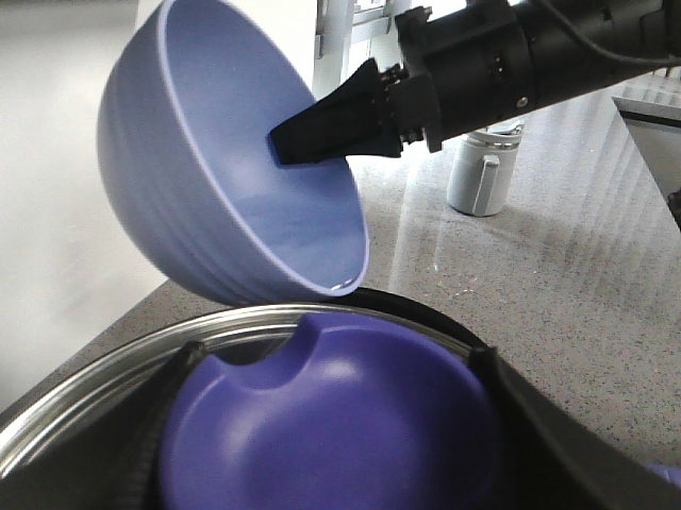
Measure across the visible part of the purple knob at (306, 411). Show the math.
Real span ≈ 5.4 cm
Edge pixels: (169, 411), (494, 411)
Apparent span = 494 - 169 = 325 px
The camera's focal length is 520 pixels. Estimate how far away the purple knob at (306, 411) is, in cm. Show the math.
Depth = focal length * real span / apparent span = 520 * 5.4 / 325 = 8.6 cm
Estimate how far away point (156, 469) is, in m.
0.076
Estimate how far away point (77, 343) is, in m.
0.444
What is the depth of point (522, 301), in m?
0.590
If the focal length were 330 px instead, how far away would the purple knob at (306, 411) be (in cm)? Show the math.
Depth = focal length * real span / apparent span = 330 * 5.4 / 325 = 5.5 cm
